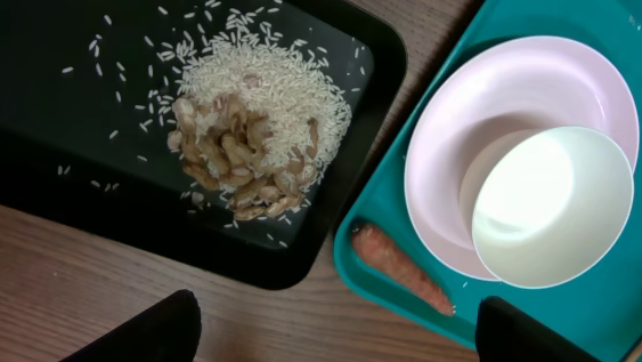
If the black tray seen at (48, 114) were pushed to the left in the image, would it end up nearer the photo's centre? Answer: No
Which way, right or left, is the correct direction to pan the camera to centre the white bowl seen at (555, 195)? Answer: Right
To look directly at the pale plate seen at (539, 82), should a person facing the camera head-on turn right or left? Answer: Left
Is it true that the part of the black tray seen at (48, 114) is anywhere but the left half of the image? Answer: No
